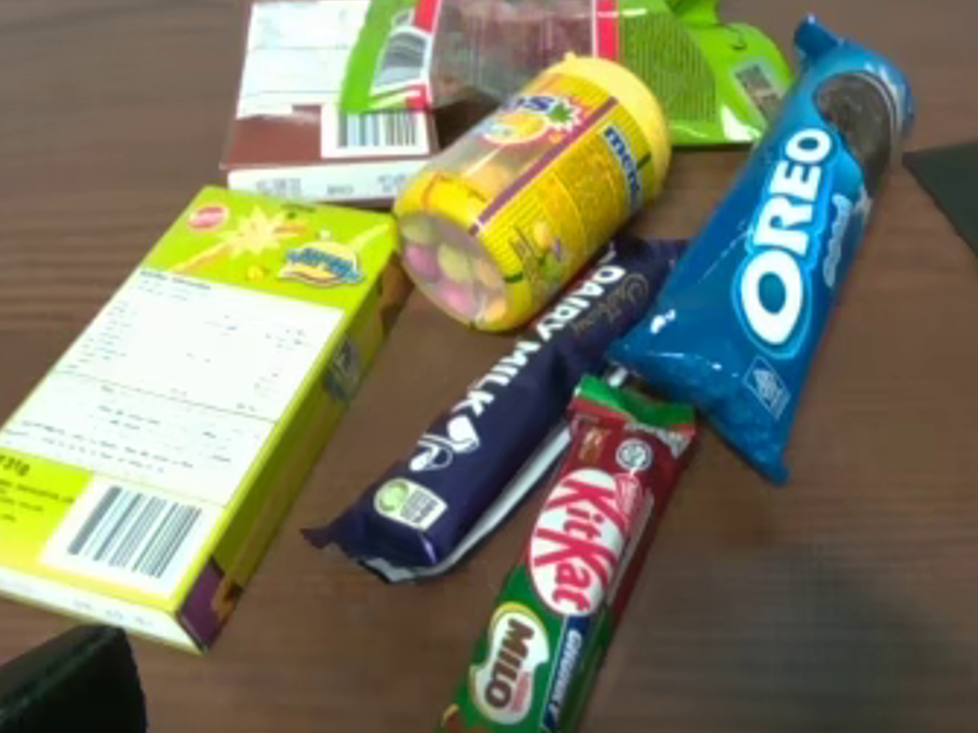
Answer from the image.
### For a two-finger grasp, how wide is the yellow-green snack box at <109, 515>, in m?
About 0.080 m

